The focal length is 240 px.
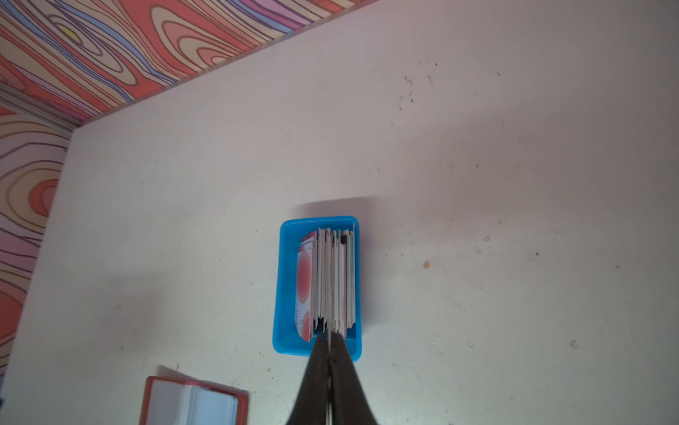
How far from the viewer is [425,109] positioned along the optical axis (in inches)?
11.81

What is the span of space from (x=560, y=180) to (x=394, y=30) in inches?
10.99

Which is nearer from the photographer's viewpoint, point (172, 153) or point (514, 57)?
point (514, 57)

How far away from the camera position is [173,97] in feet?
1.642

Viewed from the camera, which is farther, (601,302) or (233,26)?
(233,26)

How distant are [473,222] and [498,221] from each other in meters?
0.022

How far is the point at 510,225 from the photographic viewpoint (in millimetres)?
238

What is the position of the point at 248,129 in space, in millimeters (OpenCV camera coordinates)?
(-129, -128, 399)

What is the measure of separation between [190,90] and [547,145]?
58.4cm

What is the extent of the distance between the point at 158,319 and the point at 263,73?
1.359 ft

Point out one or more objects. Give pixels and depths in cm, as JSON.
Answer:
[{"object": "tray", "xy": [285, 280], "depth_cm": 26.9}, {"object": "card holder", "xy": [191, 402], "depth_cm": 29.9}]

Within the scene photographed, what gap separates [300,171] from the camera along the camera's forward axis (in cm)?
34.1

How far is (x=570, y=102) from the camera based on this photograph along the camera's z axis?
0.247m

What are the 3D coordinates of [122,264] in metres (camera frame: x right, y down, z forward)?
(-0.358, 0.088, 0.421)

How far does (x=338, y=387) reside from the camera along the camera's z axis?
66 millimetres

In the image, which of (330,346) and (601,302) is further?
(601,302)

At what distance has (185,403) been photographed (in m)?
0.302

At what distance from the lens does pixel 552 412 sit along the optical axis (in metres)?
0.196
